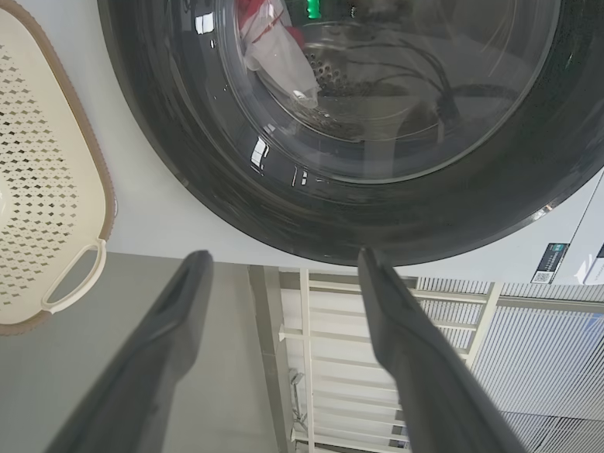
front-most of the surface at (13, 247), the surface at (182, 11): surface at (182, 11)
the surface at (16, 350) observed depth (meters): 0.52
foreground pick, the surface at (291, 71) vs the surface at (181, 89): surface at (181, 89)
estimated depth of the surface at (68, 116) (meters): 0.42
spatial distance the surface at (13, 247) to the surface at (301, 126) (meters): 0.39
